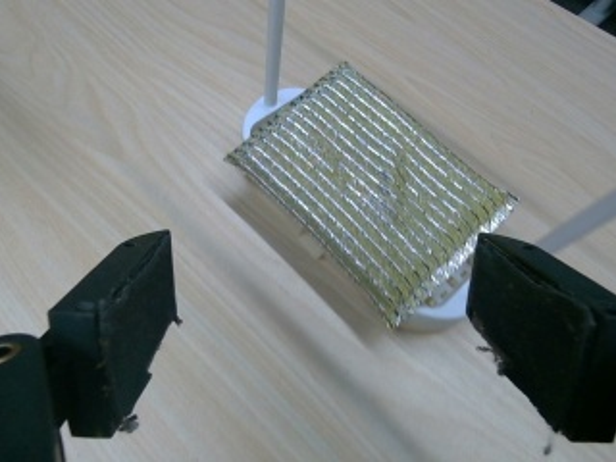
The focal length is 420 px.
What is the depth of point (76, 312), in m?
0.06
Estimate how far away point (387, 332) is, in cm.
22.1
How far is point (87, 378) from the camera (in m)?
0.07
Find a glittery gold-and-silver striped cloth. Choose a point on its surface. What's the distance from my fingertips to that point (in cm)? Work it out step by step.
Where the fingertips would meet: at (317, 255), depth: about 11.2 cm
Glittery gold-and-silver striped cloth: at (391, 201), depth: about 21.4 cm
Forward = object depth - fingertip depth = 21.4 - 11.2 = 10.2 cm
Right of the fingertips: about 4.6 cm
Down from the fingertips: about -2.2 cm
Distance = sqrt(forward^2 + right^2 + down^2) = sqrt(10.2^2 + 4.6^2 + (-2.2)^2) = 11.4 cm
